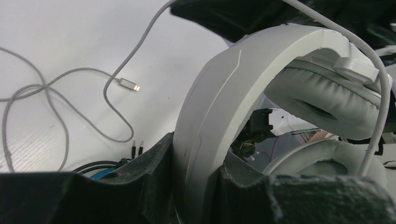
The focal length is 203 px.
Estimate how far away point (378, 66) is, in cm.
12.6
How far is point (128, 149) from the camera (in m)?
0.450
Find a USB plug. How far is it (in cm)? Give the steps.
Position in the image: (128, 84)
Endpoints: (115, 78), (138, 89)
Size in the image = √((138 - 115)² + (89 - 78)²) = 25 px
Real size ≈ 5.8 cm
Distance from the camera = focal length · real size / size in the image = 203 · 5.8 / 25 = 47.1 cm
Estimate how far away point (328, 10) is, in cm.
19.2
